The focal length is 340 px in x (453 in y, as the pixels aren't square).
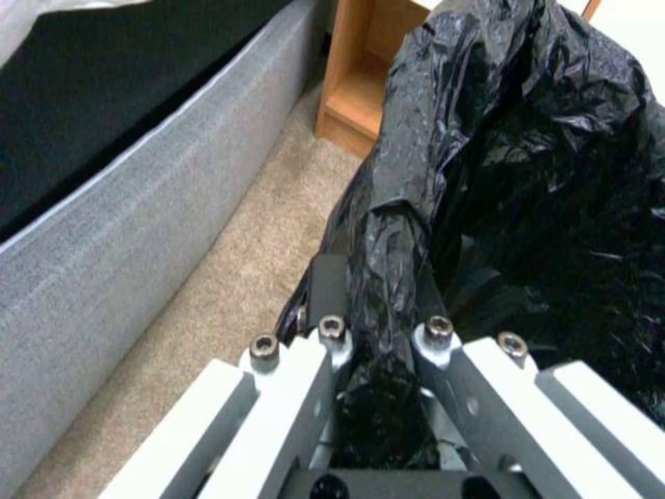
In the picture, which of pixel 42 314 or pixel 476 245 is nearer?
pixel 476 245

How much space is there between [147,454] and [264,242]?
527 mm

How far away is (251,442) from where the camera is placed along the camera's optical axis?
2.58 inches

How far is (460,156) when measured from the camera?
0.16 metres

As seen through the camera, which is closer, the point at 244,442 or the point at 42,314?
the point at 244,442

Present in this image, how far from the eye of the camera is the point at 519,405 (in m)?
0.07

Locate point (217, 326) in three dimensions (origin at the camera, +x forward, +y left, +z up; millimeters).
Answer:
(482, 164, -85)

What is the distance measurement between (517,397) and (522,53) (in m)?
0.14

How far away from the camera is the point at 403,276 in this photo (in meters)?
0.10

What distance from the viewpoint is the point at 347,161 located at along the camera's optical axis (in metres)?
0.77

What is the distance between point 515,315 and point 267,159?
568 mm

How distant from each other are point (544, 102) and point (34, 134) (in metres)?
0.35

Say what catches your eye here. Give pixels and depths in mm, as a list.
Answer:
- black bag (527, 174): 178 mm

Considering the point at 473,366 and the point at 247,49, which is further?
the point at 247,49

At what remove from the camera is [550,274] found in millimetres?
201

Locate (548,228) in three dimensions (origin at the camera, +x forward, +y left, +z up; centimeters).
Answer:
(19.0, -12.2, 0.8)

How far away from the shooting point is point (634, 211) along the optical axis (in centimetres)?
17.4

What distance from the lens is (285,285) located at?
21.66 inches
